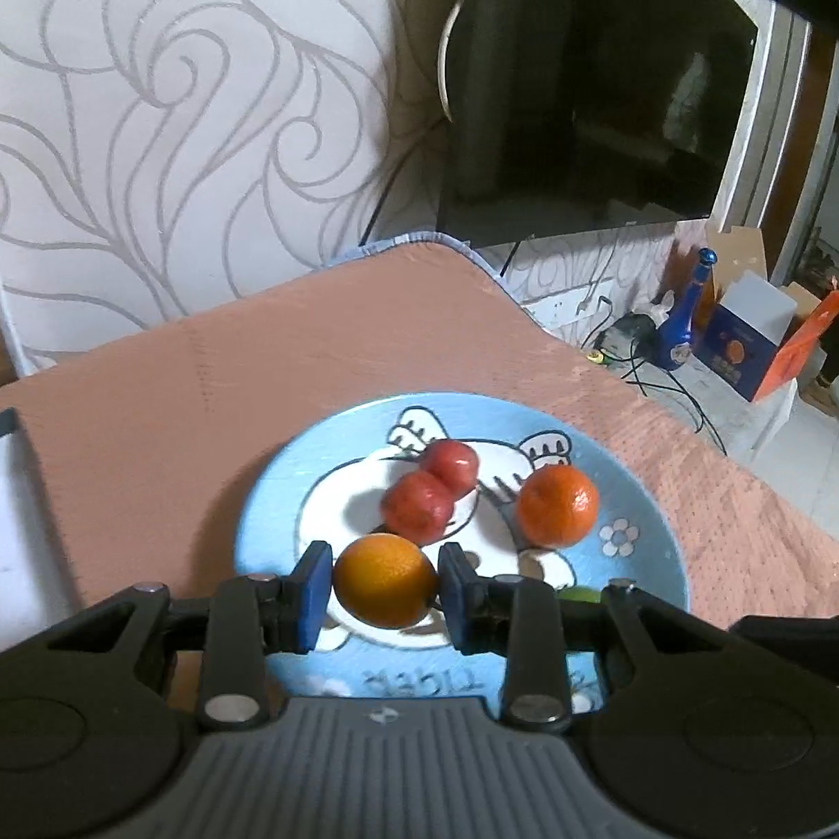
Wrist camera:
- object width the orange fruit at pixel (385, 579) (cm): 3
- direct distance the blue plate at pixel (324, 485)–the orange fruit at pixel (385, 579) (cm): 12
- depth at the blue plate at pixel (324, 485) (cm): 25
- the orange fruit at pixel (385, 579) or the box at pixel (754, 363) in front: orange fruit
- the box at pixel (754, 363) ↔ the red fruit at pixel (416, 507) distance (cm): 121
